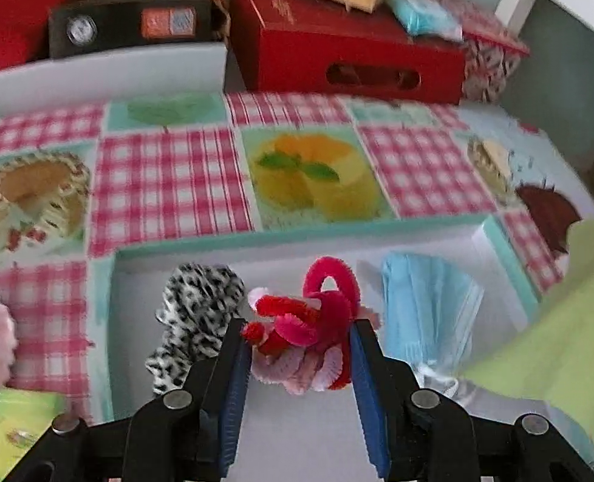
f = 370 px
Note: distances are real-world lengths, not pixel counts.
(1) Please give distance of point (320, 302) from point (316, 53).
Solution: 0.400m or so.
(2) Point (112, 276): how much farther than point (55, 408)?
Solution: Point (112, 276) is farther by 0.044m.
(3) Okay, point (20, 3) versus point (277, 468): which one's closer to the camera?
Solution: Looks like point (277, 468).
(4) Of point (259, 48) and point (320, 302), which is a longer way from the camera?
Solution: Probably point (259, 48).
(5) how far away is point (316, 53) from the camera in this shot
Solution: Maybe 0.429m.
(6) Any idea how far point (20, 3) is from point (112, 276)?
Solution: Around 0.362m.
